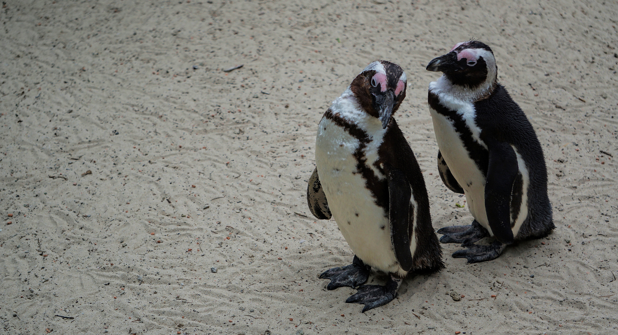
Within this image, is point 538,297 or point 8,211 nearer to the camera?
point 538,297

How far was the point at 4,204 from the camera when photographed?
875cm

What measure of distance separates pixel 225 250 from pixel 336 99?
92.9 inches

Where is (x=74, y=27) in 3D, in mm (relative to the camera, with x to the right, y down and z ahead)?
(-3909, -2343, 15008)

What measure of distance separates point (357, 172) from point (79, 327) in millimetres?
2213

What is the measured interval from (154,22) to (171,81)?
9.43ft

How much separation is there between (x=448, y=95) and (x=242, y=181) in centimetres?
342

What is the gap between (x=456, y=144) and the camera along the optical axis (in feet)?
21.5

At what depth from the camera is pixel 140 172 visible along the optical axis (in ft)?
31.6

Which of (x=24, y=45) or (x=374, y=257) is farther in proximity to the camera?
(x=24, y=45)

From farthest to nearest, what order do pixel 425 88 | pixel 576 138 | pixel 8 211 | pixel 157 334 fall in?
pixel 425 88 → pixel 576 138 → pixel 8 211 → pixel 157 334

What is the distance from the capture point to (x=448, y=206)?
895 cm

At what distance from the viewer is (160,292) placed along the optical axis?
6801mm

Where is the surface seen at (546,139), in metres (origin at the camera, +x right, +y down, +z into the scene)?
(2.78, -0.33, 10.53)

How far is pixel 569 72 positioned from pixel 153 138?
622cm

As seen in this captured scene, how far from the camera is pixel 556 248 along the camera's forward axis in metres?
7.42

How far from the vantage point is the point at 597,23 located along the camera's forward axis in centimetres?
1503

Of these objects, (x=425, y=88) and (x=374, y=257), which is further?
(x=425, y=88)

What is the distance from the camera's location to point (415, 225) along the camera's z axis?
6.27m

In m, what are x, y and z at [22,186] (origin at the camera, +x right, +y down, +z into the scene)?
(-2.94, 0.20, 9.22)

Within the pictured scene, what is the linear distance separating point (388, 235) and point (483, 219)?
4.91 feet

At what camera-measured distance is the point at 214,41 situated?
14141mm

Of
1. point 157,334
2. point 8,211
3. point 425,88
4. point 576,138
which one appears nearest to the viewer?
point 157,334
